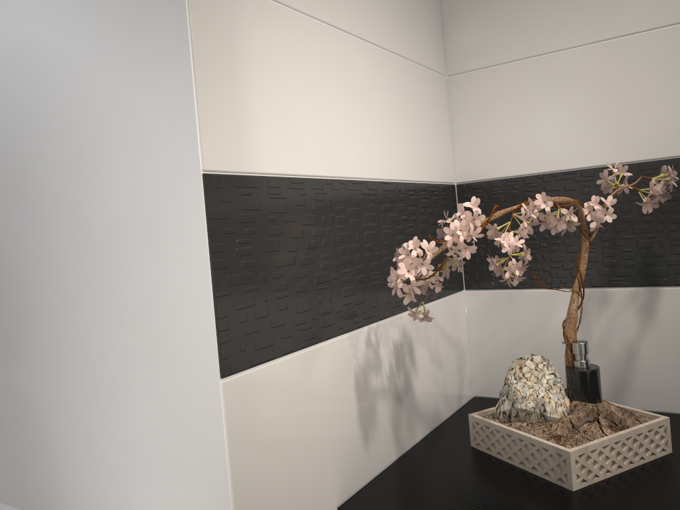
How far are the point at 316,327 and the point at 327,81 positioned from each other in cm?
44

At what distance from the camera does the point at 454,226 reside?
103 centimetres

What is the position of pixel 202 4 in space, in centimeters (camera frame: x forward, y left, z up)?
(80, 19, 32)

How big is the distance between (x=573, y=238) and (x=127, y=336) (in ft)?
3.32

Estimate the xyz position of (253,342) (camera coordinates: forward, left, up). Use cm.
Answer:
(84, 12, -15)

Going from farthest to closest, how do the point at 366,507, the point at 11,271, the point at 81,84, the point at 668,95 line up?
the point at 668,95 → the point at 11,271 → the point at 366,507 → the point at 81,84

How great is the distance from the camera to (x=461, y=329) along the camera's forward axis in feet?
4.92

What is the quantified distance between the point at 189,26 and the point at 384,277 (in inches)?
24.1

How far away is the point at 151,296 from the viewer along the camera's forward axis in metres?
0.85

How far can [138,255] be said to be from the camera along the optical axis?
86cm

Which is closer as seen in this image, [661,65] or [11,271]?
[11,271]

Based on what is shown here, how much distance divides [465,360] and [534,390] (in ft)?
1.26

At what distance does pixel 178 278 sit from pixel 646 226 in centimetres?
103

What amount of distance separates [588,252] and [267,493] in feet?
2.54

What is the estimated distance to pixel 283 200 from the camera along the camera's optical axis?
92 cm

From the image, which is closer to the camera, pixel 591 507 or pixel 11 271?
pixel 591 507

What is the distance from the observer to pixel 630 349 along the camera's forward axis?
1.33m

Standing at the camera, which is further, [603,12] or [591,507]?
[603,12]

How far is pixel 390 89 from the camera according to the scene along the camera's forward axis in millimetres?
1257

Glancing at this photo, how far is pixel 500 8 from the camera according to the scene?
1449 millimetres

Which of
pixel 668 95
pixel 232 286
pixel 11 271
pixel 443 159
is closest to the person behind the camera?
pixel 232 286

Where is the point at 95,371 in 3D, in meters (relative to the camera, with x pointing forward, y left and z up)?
(0.94, 0.39, -0.22)

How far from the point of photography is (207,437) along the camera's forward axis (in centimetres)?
81
